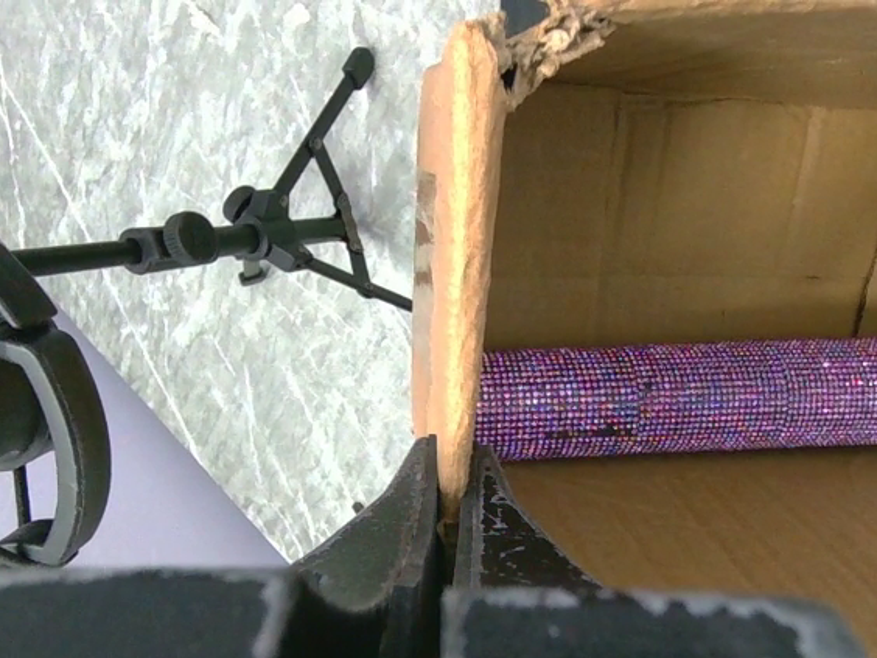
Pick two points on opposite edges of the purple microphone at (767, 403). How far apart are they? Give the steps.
Actual span: about 3.8 cm
Edge pixels: (766, 341), (769, 448)
Span in pixels = sqrt((769 - 766)^2 + (448 - 341)^2) = 107 px
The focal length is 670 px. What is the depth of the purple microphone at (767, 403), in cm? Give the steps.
Depth = focal length * actual span / span in pixels = 670 * 3.8 / 107 = 23.8 cm
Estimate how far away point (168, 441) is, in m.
0.547
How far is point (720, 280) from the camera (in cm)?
25.1
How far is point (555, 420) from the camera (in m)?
0.216
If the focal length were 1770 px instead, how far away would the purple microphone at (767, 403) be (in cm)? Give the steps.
Depth = focal length * actual span / span in pixels = 1770 * 3.8 / 107 = 62.9 cm
